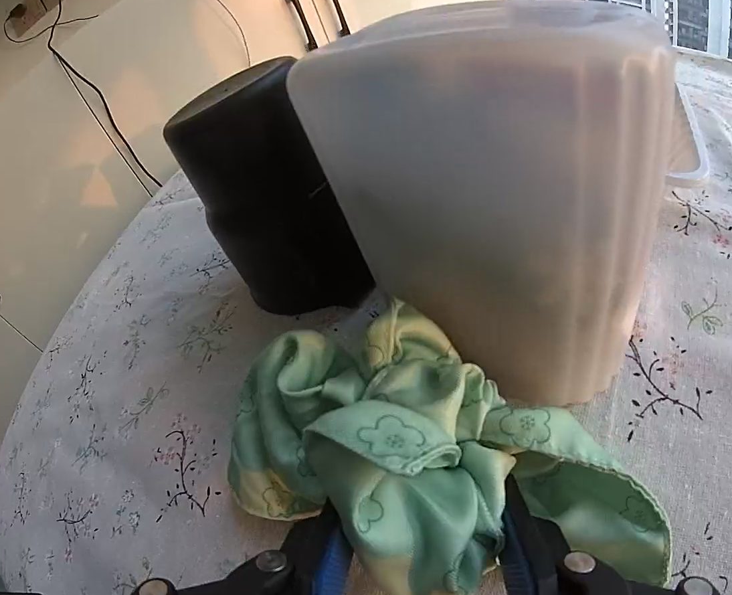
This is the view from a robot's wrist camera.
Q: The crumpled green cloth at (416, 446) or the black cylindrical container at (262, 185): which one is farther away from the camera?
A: black cylindrical container
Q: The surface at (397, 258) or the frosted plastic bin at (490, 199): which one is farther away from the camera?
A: surface at (397, 258)
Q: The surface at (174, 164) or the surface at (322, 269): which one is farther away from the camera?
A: surface at (174, 164)
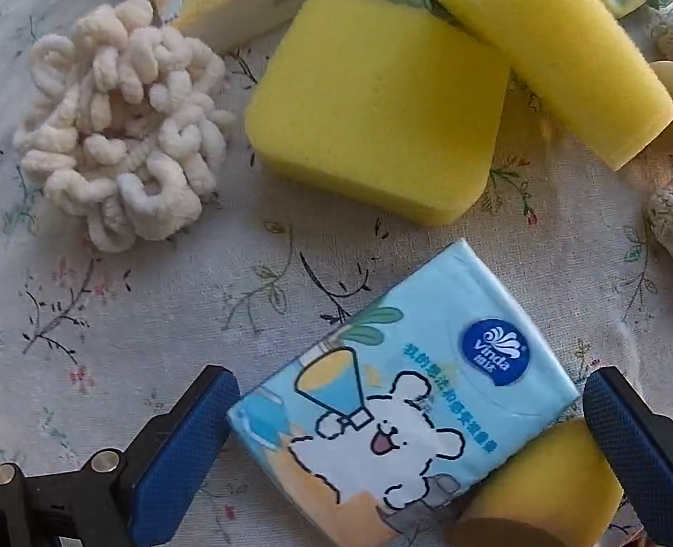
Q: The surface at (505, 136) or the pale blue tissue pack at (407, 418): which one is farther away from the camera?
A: surface at (505, 136)
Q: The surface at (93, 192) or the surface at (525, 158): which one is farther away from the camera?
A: surface at (525, 158)
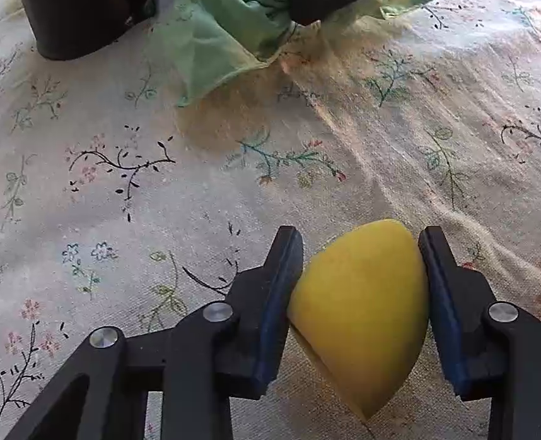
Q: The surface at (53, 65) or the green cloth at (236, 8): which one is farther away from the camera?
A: surface at (53, 65)
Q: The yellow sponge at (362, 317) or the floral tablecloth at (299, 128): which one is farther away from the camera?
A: floral tablecloth
